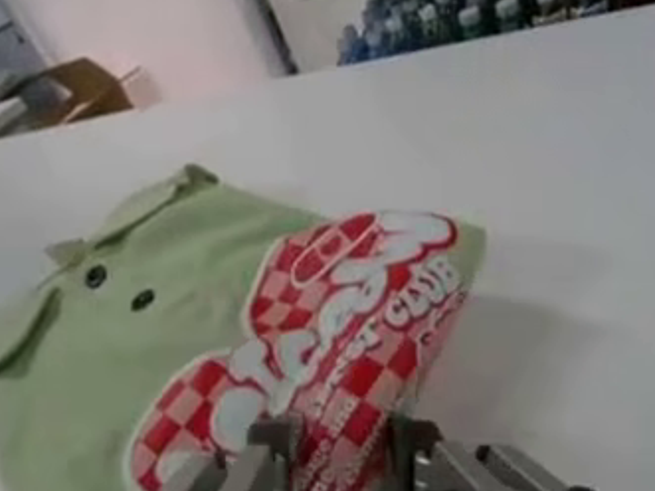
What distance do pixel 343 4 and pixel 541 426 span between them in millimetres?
2024

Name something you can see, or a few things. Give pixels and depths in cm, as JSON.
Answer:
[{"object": "shirt", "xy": [64, 369], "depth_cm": 34.1}]

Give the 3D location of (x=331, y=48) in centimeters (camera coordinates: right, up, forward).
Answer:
(1.3, 64.1, 220.7)

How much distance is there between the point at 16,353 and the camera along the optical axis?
1.249ft

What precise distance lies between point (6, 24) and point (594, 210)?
3207 millimetres

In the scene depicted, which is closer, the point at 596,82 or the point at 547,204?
the point at 547,204

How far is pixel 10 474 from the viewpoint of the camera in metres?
0.303

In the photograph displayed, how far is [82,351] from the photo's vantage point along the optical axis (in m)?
0.346

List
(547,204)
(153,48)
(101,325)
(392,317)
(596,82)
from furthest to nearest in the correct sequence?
1. (153,48)
2. (596,82)
3. (101,325)
4. (547,204)
5. (392,317)

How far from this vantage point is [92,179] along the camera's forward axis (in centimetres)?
64.8

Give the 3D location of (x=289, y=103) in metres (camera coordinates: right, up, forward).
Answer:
(-0.033, 0.122, 0.582)

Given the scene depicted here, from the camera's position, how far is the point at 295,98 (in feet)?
1.923

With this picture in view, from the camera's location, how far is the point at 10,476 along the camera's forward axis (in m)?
0.303

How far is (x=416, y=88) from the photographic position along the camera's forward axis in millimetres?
496

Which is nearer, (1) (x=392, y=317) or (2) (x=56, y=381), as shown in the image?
(1) (x=392, y=317)

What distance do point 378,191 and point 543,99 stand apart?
4.48 inches

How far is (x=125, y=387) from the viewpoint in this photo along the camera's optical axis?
30.5cm

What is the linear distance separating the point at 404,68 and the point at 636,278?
322 millimetres
